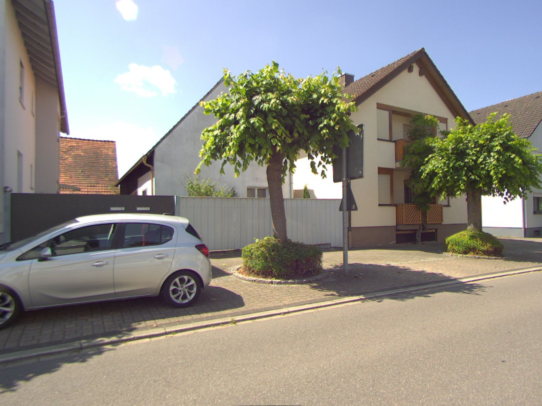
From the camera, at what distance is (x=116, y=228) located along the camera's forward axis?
5.24 meters

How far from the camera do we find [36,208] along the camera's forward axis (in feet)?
28.6

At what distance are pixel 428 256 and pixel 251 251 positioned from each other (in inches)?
252

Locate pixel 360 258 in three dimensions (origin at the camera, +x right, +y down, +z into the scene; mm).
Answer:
(2801, 1658, 10340)

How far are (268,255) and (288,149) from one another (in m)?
2.44

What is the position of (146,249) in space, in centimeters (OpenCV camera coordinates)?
(-197, 70, 527)

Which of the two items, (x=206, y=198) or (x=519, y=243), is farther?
(x=519, y=243)

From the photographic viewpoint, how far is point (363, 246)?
511 inches

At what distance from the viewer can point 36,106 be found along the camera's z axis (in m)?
14.1

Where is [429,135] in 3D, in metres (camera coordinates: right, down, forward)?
(7.15, -2.93, 14.98)

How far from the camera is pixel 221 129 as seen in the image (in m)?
7.43

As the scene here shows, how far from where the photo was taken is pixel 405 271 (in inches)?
336

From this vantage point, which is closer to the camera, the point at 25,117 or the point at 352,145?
the point at 352,145

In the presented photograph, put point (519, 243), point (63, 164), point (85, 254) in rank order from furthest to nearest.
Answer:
1. point (63, 164)
2. point (519, 243)
3. point (85, 254)

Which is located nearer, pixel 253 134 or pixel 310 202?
pixel 253 134

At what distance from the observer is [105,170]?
93.8 feet

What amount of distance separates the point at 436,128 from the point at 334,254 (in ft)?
28.0

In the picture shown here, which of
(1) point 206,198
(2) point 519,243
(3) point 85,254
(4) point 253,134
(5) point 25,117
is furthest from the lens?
(2) point 519,243

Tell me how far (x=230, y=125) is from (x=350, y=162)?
3.12 meters

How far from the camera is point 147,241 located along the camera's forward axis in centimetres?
569

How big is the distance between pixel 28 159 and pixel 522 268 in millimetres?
17438

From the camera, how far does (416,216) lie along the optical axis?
1542 centimetres

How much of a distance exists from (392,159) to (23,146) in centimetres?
1477
